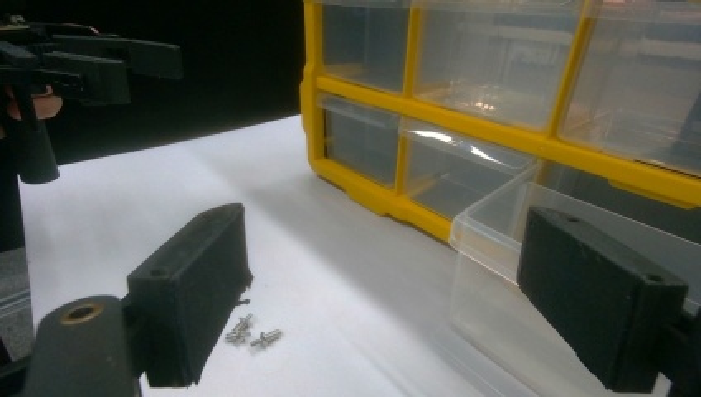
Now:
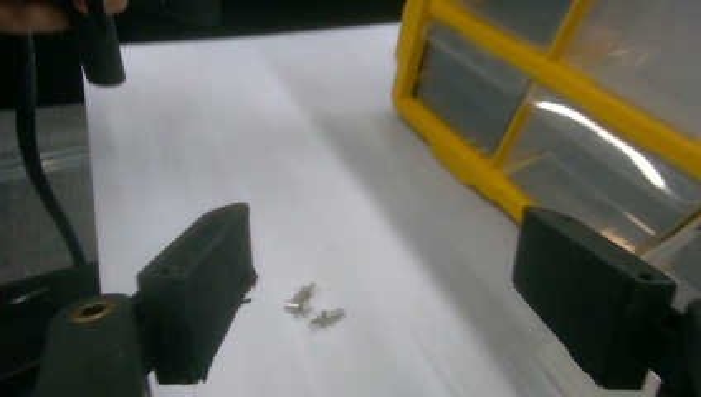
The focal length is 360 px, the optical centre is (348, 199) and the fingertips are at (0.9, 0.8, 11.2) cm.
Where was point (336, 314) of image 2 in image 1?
[274, 334]
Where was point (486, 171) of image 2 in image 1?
[393, 198]
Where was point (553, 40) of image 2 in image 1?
[403, 84]
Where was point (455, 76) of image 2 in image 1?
[360, 137]
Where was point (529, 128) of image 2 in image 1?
[415, 154]
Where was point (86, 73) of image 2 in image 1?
[22, 177]
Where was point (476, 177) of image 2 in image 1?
[387, 206]
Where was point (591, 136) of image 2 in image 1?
[462, 148]
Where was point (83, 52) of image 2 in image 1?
[20, 155]
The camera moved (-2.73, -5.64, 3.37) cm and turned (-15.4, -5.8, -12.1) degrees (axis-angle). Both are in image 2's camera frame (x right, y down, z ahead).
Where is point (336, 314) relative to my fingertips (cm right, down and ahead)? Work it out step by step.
Same point in image 1: (274, 334)
Lens distortion: small
Corrected for the turn = (274, 334) rotated by (15.4, 5.8, 12.1) degrees = (299, 218)
Parallax in y = 218 - 314 = -96 px
Pixels from centre = 218 - 199 = 19 px
Depth = (focal length * move down - pixels from centre * move ahead) / parallax = (360 * (-5.64) - 19 * 3.37) / (-96) = (-2030.4 - 64.03) / (-96) = -2094.43 / (-96) = 21.8 cm
Right of the camera = (x - centre x) * depth / focal length = (336 - 348) * 21.8 / 360 = -0.7 cm
Down from the camera = (y - centre y) * depth / focal length = (314 - 199) * 21.8 / 360 = 7.0 cm
Offset = (right, down, depth) - fingertips = (-0.7, 7.0, 21.8) - (0.9, 0.8, 11.2) = (-1.6, 6.2, 10.6) cm
Would the fingertips close on that exact spot? no
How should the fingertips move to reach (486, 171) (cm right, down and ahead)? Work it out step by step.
Same point in image 1: (393, 198)
Lens distortion: small
Corrected for the turn = (393, 198) rotated by (15.4, 5.8, 12.1) degrees = (443, 113)
Parallax in y = 113 - 171 = -58 px
Pixels from centre = 113 - 199 = -86 px
Depth = (focal length * move down - pixels from centre * move ahead) / parallax = (360 * (-5.64) - (-86) * 3.37) / (-58) = (-2030.4 - (-289.82)) / (-58) = -1740.58 / (-58) = 30.0 cm
Right of the camera = (x - centre x) * depth / focal length = (486 - 348) * 30.0 / 360 = 11.5 cm
Down from the camera = (y - centre y) * depth / focal length = (171 - 199) * 30.0 / 360 = -2.3 cm
Offset = (right, down, depth) - fingertips = (11.5, -2.3, 30.0) - (0.9, 0.8, 11.2) = (10.6, -3.1, 18.8) cm
Would the fingertips close on that exact spot? no
